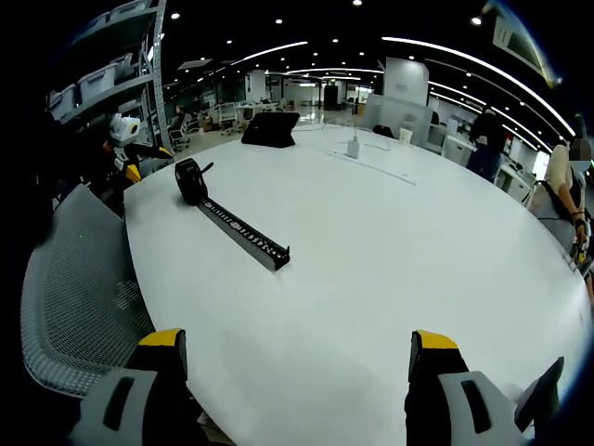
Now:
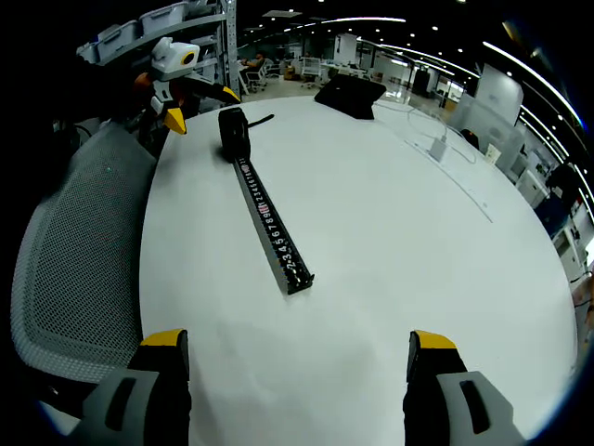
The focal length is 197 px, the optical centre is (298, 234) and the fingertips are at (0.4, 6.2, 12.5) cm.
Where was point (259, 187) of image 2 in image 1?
[225, 213]
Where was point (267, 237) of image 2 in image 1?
[247, 240]
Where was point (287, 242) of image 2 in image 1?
[261, 238]
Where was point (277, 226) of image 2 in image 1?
[250, 231]
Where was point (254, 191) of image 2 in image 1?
[223, 217]
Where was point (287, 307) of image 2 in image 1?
[278, 279]
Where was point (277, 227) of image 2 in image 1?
[249, 232]
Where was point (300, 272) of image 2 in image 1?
[278, 251]
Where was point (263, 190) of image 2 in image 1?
[229, 214]
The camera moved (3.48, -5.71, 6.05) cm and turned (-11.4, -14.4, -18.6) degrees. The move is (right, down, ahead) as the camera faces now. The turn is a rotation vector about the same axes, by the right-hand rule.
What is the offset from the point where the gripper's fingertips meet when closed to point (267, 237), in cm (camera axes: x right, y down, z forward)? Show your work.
In image 1: (247, 240)
Lens distortion: small
Without the rotation = (247, 240) rotated by (11.4, 14.4, 18.6) degrees = (303, 193)
Parallax in y = 193 − 237 = -44 px
Pixels from centre = 193 − 234 = -41 px
Depth = (focal length × move down − pixels from centre × move ahead) ÷ parallax = (197 × (-5.71) − (-41) × 6.05) ÷ (-44) = (-1124.87 − (-248.05)) ÷ (-44) = -876.82 ÷ (-44) = 19.9 cm
Right of the camera = (x − centre x) × depth ÷ focal length = (267 − 298) × 19.9 ÷ 197 = -3.1 cm
Down from the camera = (y − centre y) × depth ÷ focal length = (237 − 234) × 19.9 ÷ 197 = 0.3 cm
Offset = (right, down, depth) − fingertips = (-3.1, 0.3, 19.9) − (0.4, 6.2, 12.5) = (-3.5, -5.9, 7.4) cm
Between the fingers? no
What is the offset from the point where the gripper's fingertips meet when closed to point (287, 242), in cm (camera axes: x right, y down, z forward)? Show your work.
In image 1: (261, 238)
Lens distortion: small
Without the rotation = (261, 238) rotated by (11.4, 14.4, 18.6) degrees = (317, 195)
Parallax in y = 195 − 242 = -47 px
Pixels from centre = 195 − 234 = -39 px
Depth = (focal length × move down − pixels from centre × move ahead) ÷ parallax = (197 × (-5.71) − (-39) × 6.05) ÷ (-47) = (-1124.87 − (-235.95)) ÷ (-47) = -888.92 ÷ (-47) = 18.9 cm
Right of the camera = (x − centre x) × depth ÷ focal length = (287 − 298) × 18.9 ÷ 197 = -1.1 cm
Down from the camera = (y − centre y) × depth ÷ focal length = (242 − 234) × 18.9 ÷ 197 = 0.8 cm
Offset = (right, down, depth) − fingertips = (-1.1, 0.8, 18.9) − (0.4, 6.2, 12.5) = (-1.5, -5.4, 6.4) cm
Between the fingers? no
